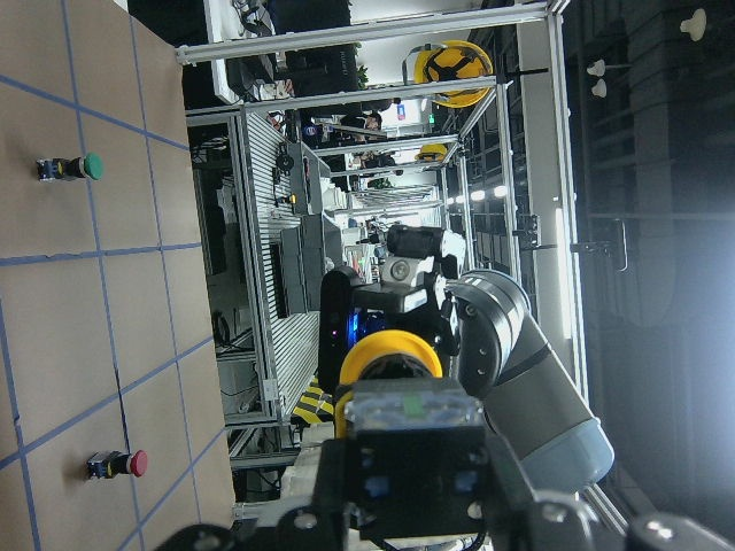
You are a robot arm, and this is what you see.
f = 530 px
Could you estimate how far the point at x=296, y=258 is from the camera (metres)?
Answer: 2.166
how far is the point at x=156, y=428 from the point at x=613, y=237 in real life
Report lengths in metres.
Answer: 1.138
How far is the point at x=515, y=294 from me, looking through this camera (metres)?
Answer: 0.437
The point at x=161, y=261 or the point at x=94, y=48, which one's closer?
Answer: point at x=94, y=48
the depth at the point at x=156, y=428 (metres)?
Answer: 1.030
